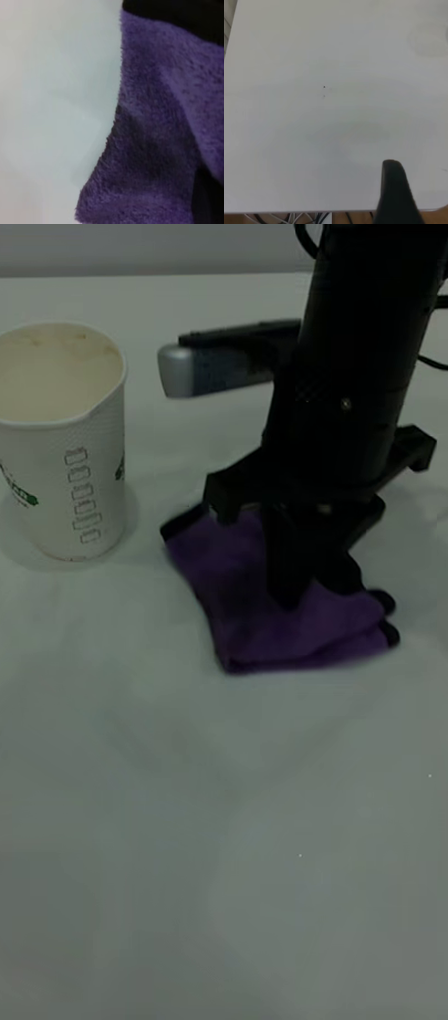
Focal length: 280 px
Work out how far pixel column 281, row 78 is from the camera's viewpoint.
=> Approximately 56.9 cm.
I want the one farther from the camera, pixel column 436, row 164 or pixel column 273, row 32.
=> I think pixel column 273, row 32.
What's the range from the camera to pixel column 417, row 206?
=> About 44.1 cm.
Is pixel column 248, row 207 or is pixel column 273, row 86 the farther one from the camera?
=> Farther: pixel column 273, row 86
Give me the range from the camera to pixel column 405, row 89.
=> Estimated at 53.5 cm.
